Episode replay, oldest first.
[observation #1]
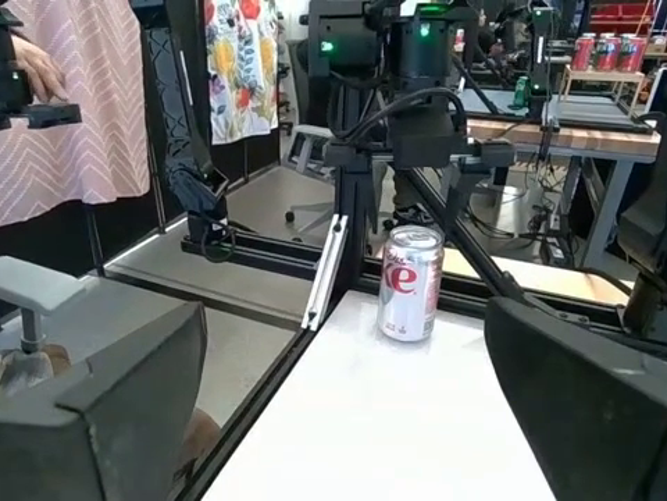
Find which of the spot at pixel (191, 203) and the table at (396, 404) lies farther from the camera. The spot at pixel (191, 203)
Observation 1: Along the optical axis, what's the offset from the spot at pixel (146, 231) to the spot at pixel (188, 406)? Approximately -9.1ft
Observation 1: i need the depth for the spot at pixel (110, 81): Approximately 7.2ft
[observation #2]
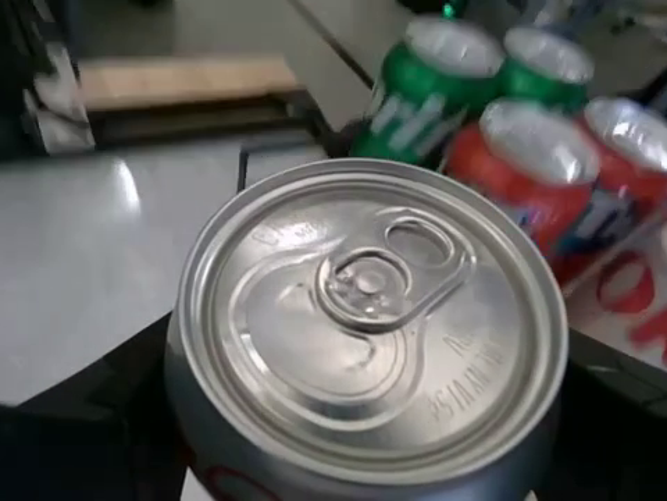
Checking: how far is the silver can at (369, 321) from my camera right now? Approximately 0.2ft
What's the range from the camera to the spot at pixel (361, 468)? Approximately 0.2ft
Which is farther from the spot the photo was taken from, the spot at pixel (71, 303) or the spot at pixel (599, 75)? The spot at pixel (599, 75)
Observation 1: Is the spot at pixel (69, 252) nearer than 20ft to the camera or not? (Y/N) Y
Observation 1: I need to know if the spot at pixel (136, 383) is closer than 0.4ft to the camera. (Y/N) Y
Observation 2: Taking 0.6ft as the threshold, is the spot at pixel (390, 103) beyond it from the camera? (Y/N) Y
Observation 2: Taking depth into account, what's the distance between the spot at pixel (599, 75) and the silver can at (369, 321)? Approximately 12.3ft
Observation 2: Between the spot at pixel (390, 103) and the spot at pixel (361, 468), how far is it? Approximately 0.7ft
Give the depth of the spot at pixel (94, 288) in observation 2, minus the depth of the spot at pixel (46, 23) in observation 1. -4.9ft
